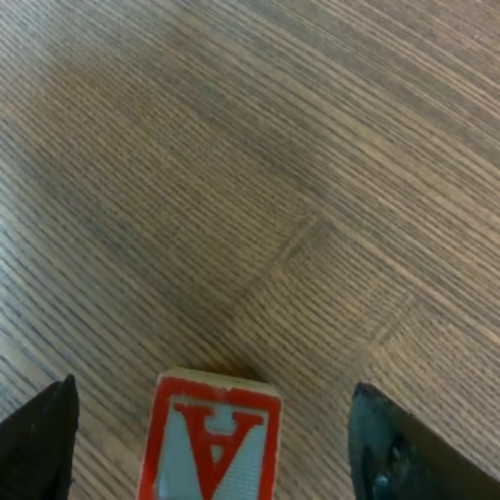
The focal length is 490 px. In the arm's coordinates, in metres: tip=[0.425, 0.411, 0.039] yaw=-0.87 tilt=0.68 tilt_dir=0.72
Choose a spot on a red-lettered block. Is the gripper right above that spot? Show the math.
Red-lettered block: at (215, 448)
Going straight down, the gripper lands at: (213, 399)
Gap right in the image ~ 0.001 m
Gap up in the image ~ -0.010 m
Image right, in the arm's axes = (cos(yaw), sin(yaw)) = (cos(-0.87), sin(-0.87)) = (0.645, -0.764)
Image up, in the arm's axes = (-sin(yaw), cos(yaw)) = (0.764, 0.645)
Move = gap right * image right + gap up * image up = 0.001 * (0.645, -0.764) + (-0.010) * (0.764, 0.645) = (-0.007, -0.007) m
Goal = tip + move = (0.425, 0.411) + (-0.007, -0.007) = (0.418, 0.404) m
Distance to move = sqrt((-0.007)**2 + (-0.007)**2) = 0.010 m
Lined up (within 0.02 m)? 0.010 < 0.02, so yes
